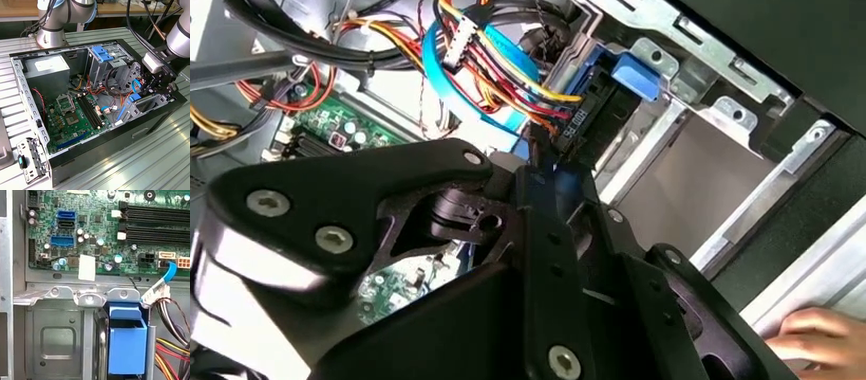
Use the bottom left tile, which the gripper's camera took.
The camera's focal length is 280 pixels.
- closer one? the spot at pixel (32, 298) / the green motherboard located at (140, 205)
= spot at pixel (32, 298)
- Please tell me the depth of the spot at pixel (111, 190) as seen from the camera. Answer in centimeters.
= 29.0
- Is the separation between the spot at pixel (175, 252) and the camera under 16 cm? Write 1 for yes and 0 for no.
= 0
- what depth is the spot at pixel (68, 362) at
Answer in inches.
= 12.1
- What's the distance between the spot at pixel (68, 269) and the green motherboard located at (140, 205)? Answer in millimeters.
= 99
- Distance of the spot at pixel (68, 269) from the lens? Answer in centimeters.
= 29.2
